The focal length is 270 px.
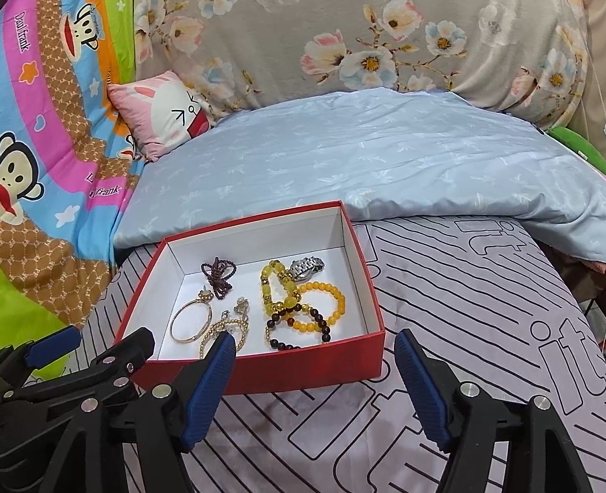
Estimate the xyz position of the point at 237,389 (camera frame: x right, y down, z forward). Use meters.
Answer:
(-0.055, 0.117, 0.198)

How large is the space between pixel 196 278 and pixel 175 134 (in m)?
0.726

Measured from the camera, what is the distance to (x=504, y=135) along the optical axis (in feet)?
1.875

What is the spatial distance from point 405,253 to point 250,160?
1.300ft

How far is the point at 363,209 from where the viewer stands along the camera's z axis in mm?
355

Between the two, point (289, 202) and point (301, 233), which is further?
point (289, 202)

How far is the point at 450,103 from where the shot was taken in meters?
0.814

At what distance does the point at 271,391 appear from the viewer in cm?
20.2

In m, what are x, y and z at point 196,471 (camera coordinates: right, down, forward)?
(-0.090, 0.178, 0.151)

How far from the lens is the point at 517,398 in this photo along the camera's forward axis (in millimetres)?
143

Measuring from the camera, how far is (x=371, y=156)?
1.562ft

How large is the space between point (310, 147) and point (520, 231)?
1.432 ft

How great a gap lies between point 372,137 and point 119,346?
1.959ft

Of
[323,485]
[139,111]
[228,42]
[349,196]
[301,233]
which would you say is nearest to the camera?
[323,485]

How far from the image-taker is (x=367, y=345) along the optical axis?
166mm

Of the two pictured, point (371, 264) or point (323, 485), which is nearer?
point (323, 485)

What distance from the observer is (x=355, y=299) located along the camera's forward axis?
0.880 feet
